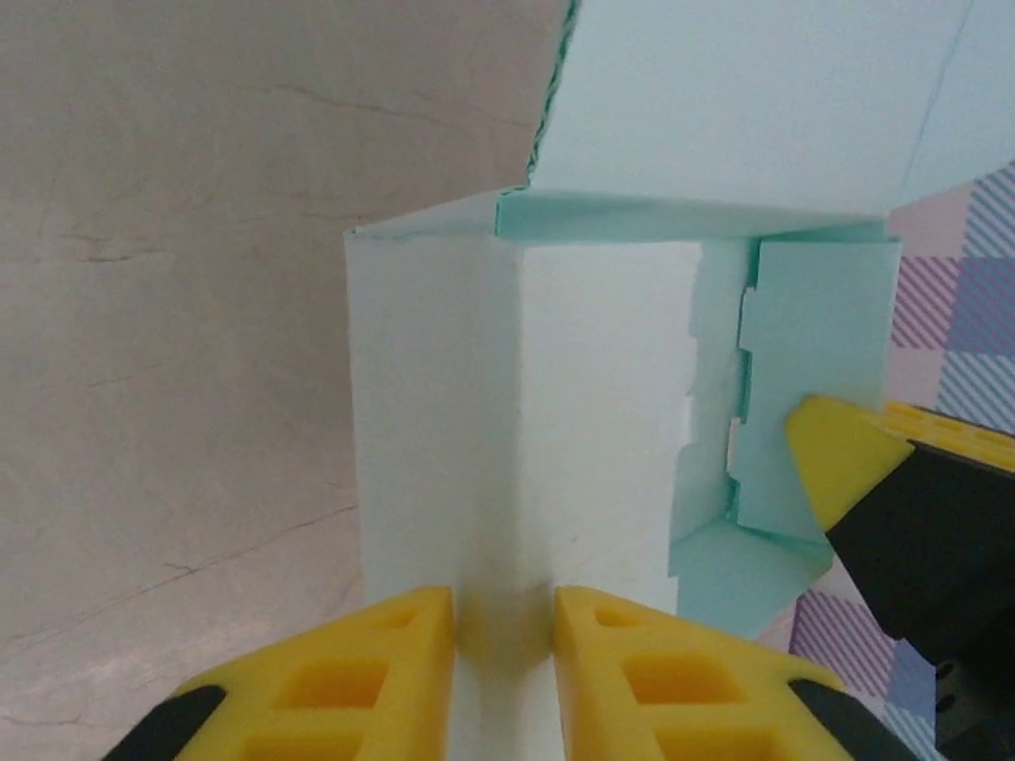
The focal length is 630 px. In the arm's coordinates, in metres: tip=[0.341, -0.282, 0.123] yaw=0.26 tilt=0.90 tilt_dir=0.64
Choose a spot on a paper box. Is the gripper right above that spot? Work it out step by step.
Paper box: at (508, 430)
Where the gripper would land: (503, 617)
Offset right in the picture ≈ 0.001 m
Offset up in the picture ≈ 0.029 m
Picture right, in the arm's axes = (cos(yaw), sin(yaw)) = (cos(0.26), sin(0.26)) = (0.966, 0.257)
Picture up, in the arm's axes = (-sin(yaw), cos(yaw)) = (-0.257, 0.966)
Move = offset right · picture right + offset up · picture up = 0.001 · (0.966, 0.257) + 0.029 · (-0.257, 0.966) = (-0.006, 0.028) m
Target = tip + move = (0.341, -0.282) + (-0.006, 0.028) = (0.335, -0.254) m
Length of the move = √((-0.006)² + 0.028²) = 0.029 m
Lined up (within 0.02 m)? 0.029 ≥ 0.02, so no
